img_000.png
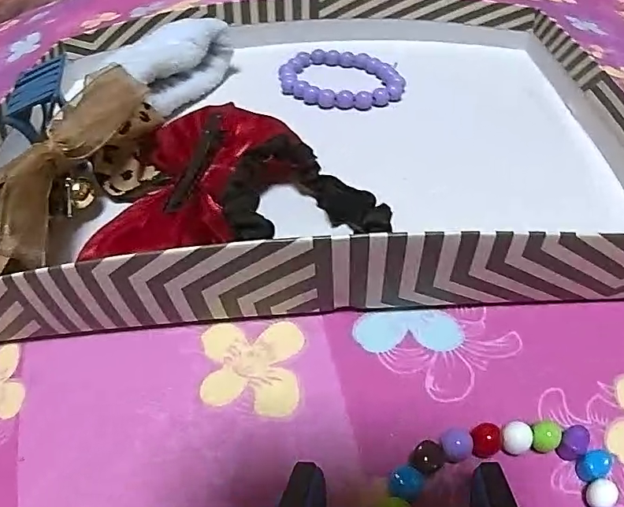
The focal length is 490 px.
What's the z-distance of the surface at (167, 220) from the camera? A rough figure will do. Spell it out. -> seventeen centimetres
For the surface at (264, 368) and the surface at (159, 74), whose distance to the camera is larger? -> the surface at (159, 74)
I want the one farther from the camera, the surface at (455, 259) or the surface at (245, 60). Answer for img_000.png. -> the surface at (245, 60)
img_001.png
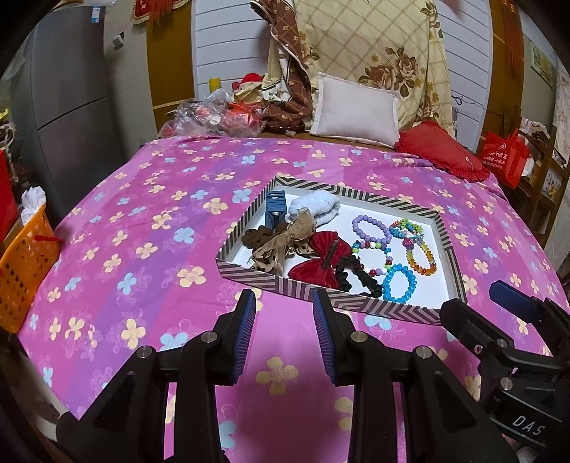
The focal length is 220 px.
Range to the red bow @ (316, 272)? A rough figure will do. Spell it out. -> twenty-six centimetres
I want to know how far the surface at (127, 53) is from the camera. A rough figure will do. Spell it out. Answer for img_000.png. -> twenty-four centimetres
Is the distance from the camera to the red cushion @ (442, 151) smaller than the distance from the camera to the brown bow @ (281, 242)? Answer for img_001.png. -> nope
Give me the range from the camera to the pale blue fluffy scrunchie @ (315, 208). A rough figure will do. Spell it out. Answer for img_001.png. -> thirty-four centimetres
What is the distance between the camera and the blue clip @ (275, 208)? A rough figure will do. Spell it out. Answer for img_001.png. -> thirty-one centimetres
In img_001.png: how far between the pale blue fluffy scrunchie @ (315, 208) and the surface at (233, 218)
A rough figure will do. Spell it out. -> fifteen centimetres
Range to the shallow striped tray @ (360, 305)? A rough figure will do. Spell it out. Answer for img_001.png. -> twenty-three centimetres
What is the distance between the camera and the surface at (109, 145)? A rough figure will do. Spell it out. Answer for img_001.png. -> ninety-three centimetres
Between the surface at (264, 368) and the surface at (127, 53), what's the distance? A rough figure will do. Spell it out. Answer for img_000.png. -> nineteen centimetres
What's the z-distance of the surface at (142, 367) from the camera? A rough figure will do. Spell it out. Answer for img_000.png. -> fifteen centimetres
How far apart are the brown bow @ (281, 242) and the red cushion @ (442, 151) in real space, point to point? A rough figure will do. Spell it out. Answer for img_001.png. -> seventy-eight centimetres
